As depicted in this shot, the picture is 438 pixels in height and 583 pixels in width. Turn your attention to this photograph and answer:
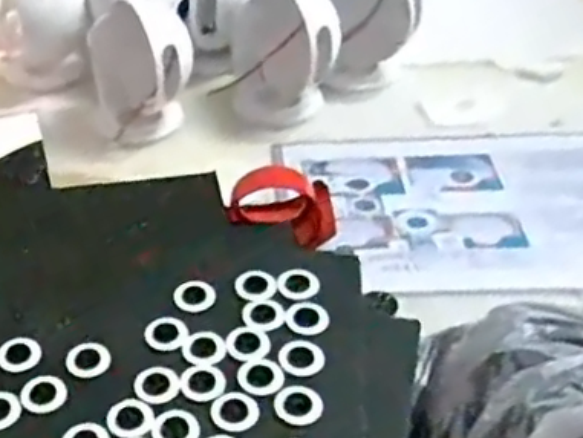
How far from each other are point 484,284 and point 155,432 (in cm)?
33.2

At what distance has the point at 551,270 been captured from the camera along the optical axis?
0.74 m

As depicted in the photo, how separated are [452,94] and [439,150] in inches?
3.34

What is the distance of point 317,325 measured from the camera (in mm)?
576

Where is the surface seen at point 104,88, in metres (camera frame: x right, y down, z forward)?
(-0.201, -0.137, 0.887)

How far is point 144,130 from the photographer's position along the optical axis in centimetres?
86.5

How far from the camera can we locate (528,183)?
32.94 inches

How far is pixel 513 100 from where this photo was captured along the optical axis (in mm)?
913

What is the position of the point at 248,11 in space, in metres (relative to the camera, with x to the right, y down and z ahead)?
(-0.050, -0.209, 0.884)

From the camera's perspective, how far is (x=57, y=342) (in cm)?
55.3

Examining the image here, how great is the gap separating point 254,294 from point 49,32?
45.7 cm

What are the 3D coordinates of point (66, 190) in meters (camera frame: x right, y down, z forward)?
(-0.216, -0.026, 0.787)

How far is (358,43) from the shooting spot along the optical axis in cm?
96.6

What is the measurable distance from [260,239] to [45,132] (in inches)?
12.10

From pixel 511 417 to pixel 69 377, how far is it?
0.874ft

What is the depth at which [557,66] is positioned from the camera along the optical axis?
97.8 centimetres

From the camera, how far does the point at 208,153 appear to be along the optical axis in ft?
2.76

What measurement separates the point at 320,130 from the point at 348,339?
34.5 cm
